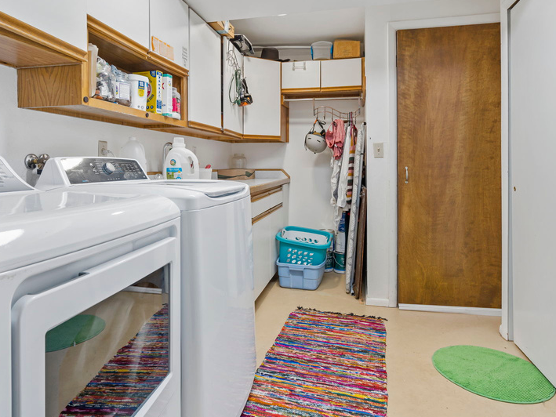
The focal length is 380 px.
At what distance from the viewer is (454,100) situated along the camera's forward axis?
2.69 meters

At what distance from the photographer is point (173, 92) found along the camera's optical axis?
82.9 inches

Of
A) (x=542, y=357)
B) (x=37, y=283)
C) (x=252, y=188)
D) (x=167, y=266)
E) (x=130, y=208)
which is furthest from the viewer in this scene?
(x=252, y=188)

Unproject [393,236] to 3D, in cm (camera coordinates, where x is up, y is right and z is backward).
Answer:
(-21, 87, -292)

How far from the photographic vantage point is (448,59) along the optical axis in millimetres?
2668

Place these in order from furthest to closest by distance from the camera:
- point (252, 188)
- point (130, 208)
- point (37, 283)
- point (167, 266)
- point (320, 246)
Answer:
point (320, 246), point (252, 188), point (167, 266), point (130, 208), point (37, 283)

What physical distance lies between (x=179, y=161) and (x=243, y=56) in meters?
1.70

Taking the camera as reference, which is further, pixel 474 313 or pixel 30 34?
pixel 474 313

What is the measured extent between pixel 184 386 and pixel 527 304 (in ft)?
6.08

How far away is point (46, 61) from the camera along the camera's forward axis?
4.38ft

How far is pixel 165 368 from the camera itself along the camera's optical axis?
104 centimetres

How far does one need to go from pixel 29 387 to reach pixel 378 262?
8.67 feet

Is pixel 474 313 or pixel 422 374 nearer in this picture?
pixel 422 374

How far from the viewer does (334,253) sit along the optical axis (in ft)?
12.4

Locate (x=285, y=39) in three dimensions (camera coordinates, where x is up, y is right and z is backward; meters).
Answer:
(1.65, 0.07, -3.63)

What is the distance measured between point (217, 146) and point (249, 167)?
624mm

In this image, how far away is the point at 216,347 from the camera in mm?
1300

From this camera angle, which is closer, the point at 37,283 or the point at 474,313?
the point at 37,283

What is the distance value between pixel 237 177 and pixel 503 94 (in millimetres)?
2219

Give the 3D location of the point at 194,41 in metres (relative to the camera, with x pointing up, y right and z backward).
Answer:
(1.02, -0.51, -2.27)

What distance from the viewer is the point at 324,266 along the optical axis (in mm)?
3494

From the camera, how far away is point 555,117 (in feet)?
5.71

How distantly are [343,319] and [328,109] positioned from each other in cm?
213
